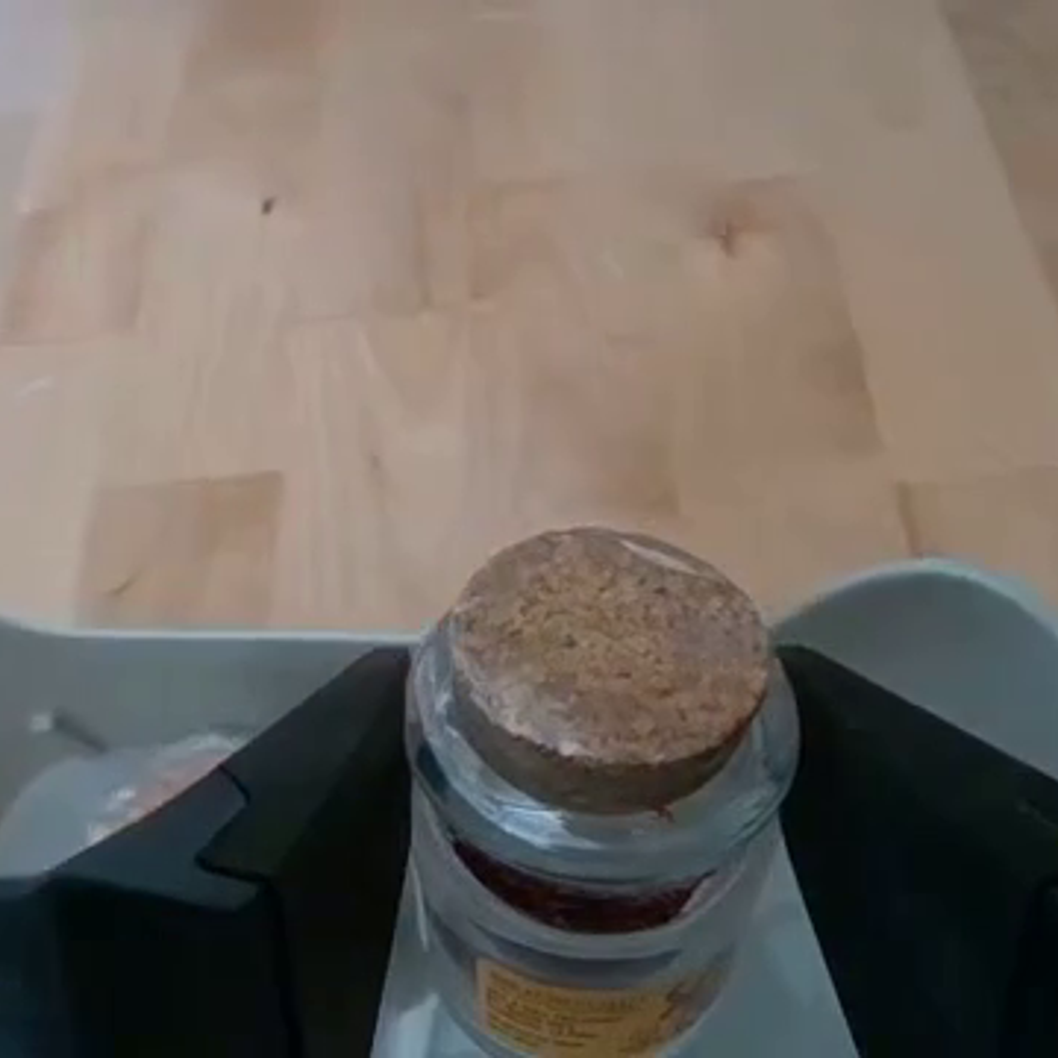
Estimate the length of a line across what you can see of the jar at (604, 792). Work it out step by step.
Actual size ≈ 3.4 cm
Edges: (412, 792), (783, 792)
Size in pixels = 783 - 412 = 371 px
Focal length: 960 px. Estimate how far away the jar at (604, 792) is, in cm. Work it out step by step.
Depth = focal length · actual size / size in pixels = 960 · 3.4 / 371 = 8.8 cm
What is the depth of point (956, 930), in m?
0.068
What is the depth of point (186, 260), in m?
0.270
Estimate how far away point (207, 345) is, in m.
0.254
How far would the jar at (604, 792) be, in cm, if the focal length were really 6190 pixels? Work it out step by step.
Depth = focal length · actual size / size in pixels = 6190 · 3.4 / 371 = 56.7 cm
